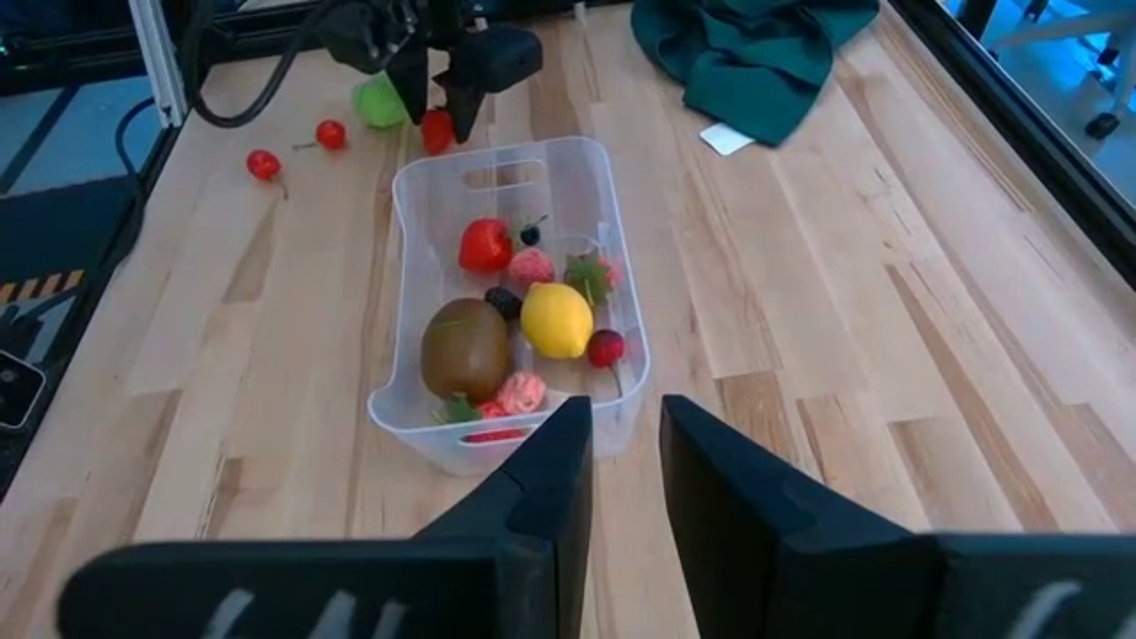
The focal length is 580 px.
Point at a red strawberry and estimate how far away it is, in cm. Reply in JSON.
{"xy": [487, 242], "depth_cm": 40.4}
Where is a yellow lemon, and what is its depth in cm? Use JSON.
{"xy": [554, 311], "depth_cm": 34.5}
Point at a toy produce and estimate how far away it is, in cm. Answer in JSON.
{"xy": [464, 362], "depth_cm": 32.8}
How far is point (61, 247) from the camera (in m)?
0.476
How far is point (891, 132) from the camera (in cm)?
48.4
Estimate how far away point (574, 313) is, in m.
0.345
